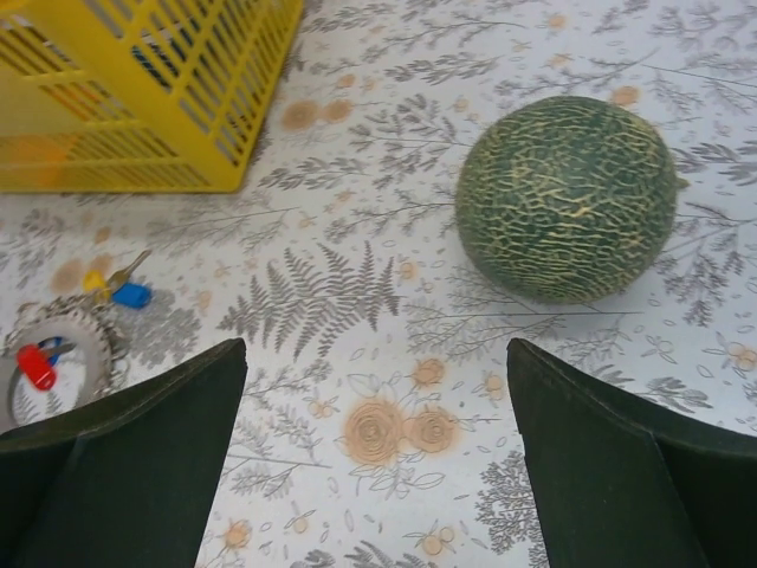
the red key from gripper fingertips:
42.0 cm.
